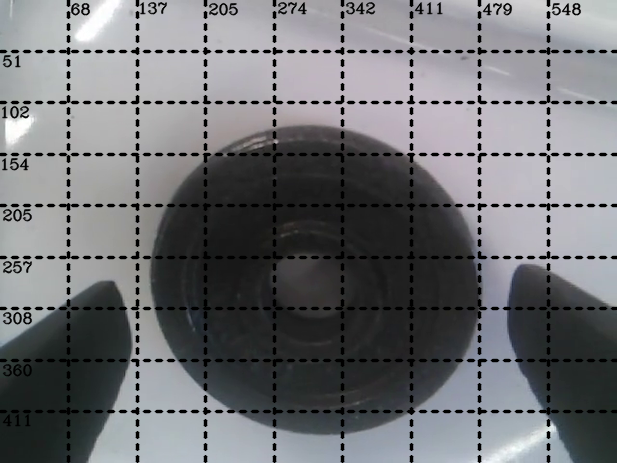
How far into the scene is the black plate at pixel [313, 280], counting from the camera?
138 millimetres or so.
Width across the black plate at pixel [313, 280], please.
Something like 88 millimetres.
